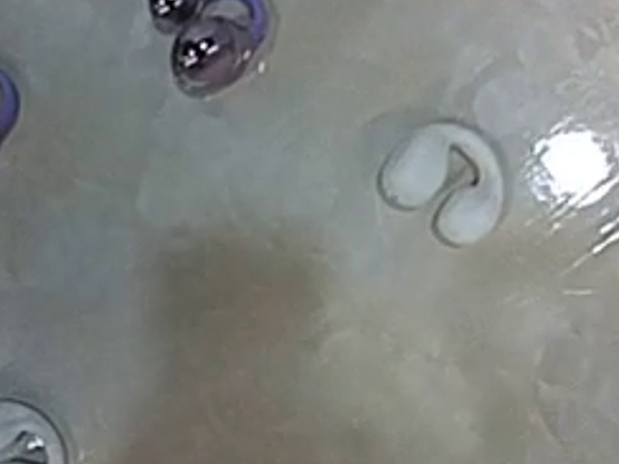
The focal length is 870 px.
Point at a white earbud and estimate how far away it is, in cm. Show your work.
Position in the image: (417, 171)
Edge pixels: (400, 145), (502, 215)
Size in pixels = sqrt((502 - 400)**2 + (215 - 145)**2) = 124 px
True size ~ 2.8 cm
Distance = focal length * true size / size in pixels = 870 * 2.8 / 124 = 19.6 cm
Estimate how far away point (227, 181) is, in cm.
19.9
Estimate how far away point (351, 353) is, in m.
0.19
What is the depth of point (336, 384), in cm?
18.8
